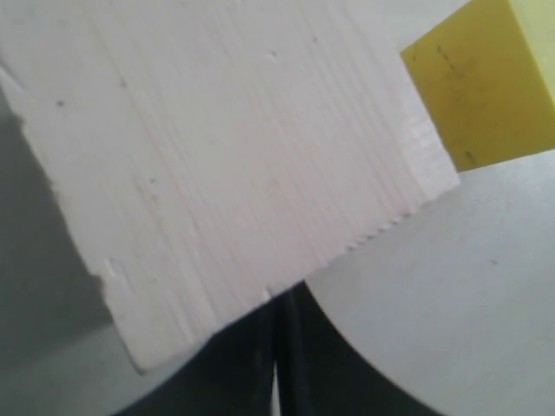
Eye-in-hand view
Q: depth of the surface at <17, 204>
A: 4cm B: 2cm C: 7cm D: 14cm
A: D
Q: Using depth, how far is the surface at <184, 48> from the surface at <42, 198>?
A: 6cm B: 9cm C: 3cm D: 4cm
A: B
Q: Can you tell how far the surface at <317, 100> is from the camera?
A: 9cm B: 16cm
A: A
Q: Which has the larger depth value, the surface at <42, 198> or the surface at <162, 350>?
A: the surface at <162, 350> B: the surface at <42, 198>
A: B
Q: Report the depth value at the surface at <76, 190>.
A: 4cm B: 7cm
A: B
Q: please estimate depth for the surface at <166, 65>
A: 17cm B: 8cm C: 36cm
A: B
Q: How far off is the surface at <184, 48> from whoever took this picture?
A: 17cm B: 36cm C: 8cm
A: C
